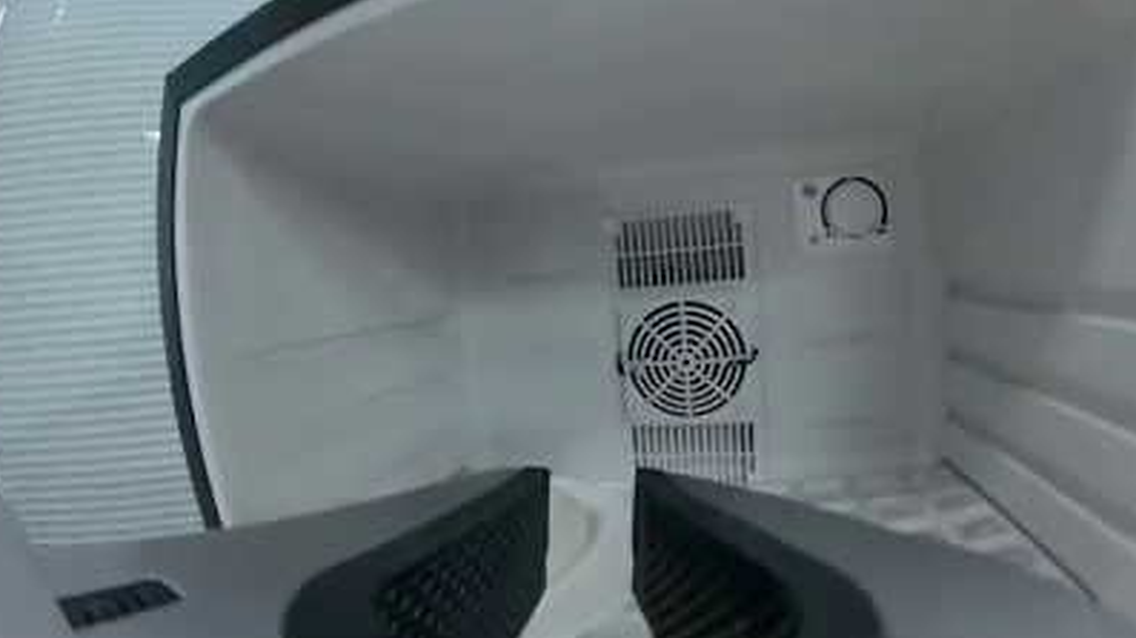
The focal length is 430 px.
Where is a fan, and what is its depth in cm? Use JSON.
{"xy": [691, 359], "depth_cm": 28.5}
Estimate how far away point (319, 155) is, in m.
0.187
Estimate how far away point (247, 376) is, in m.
0.163
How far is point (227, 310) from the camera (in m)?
0.157
